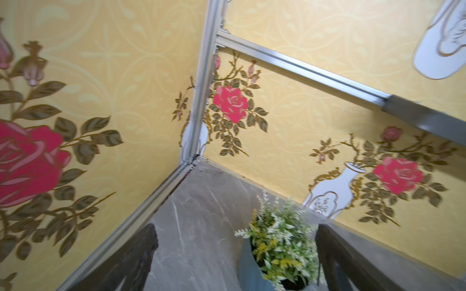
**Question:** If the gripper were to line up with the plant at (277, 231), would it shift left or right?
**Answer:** right

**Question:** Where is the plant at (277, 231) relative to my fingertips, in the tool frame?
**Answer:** right 6.9 centimetres; down 15.2 centimetres; forward 10.9 centimetres

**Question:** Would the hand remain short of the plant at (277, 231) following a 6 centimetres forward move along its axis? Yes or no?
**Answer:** yes

